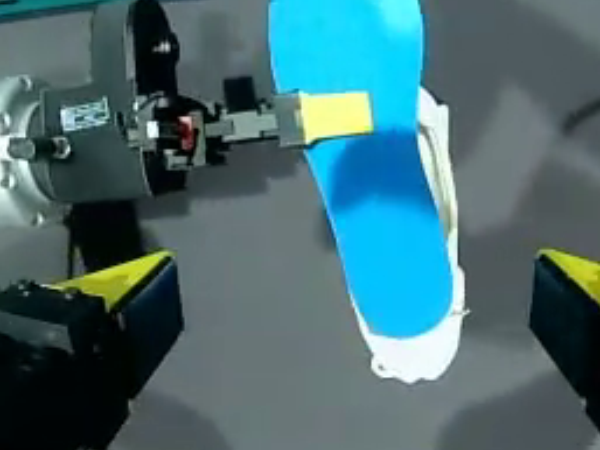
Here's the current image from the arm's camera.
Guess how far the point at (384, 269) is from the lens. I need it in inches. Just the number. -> 10.9
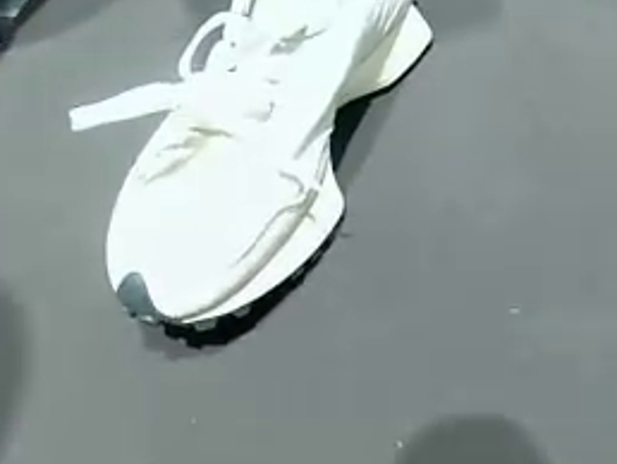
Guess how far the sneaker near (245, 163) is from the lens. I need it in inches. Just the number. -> 9.3
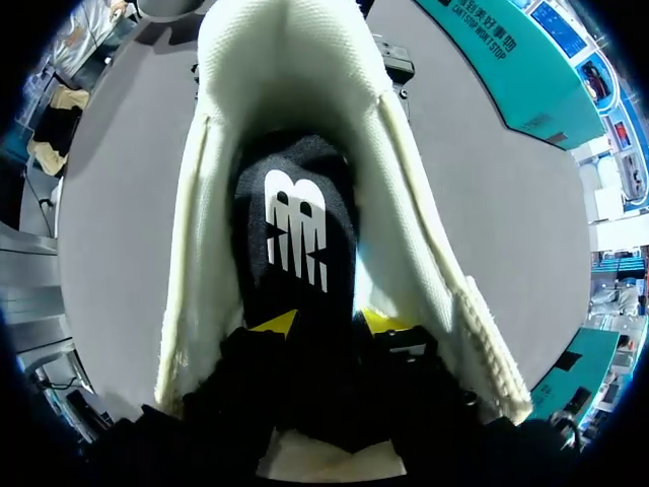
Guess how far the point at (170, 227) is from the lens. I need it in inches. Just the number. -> 5.1
